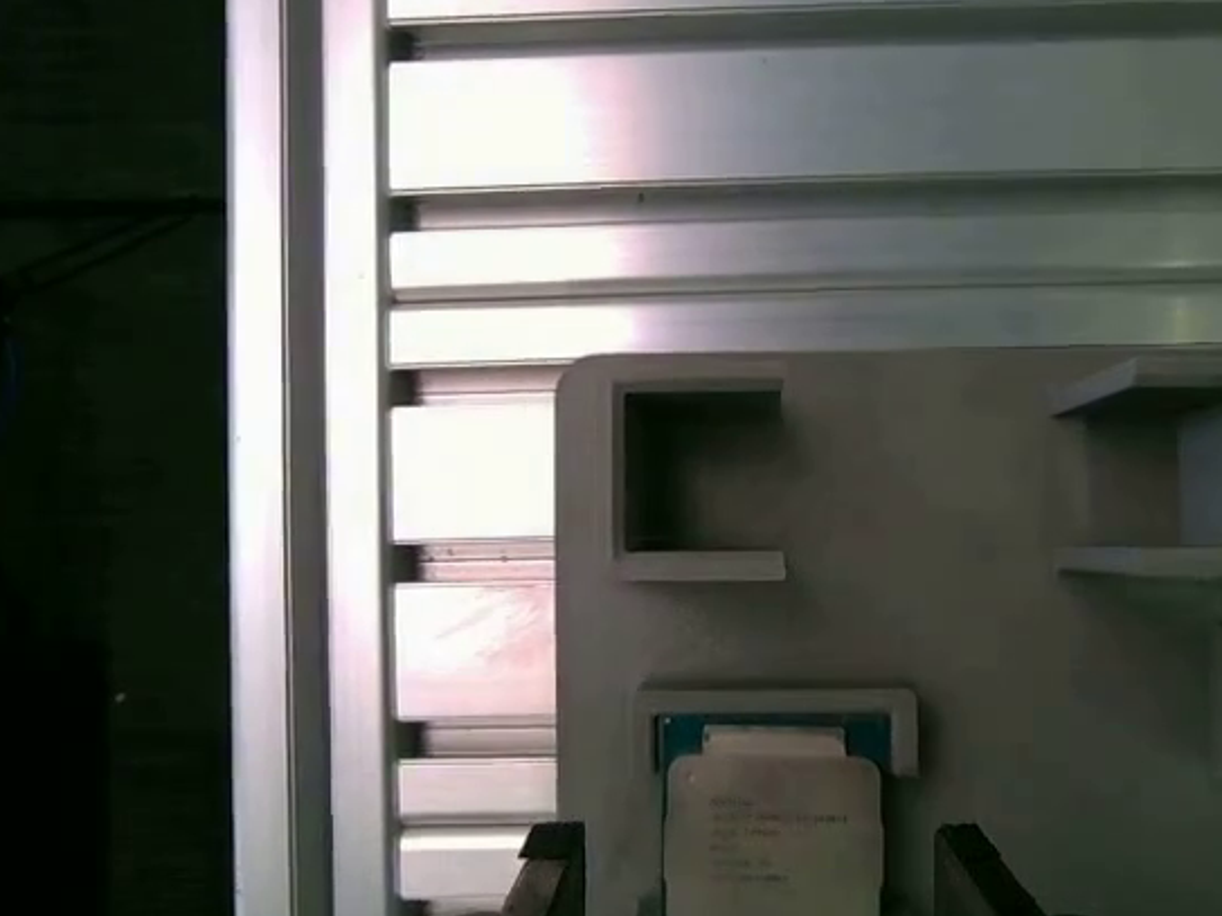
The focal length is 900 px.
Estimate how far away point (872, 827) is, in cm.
17.7
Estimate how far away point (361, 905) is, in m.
0.20
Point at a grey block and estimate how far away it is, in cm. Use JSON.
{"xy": [1196, 451], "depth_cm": 18.4}
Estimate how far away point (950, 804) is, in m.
0.19
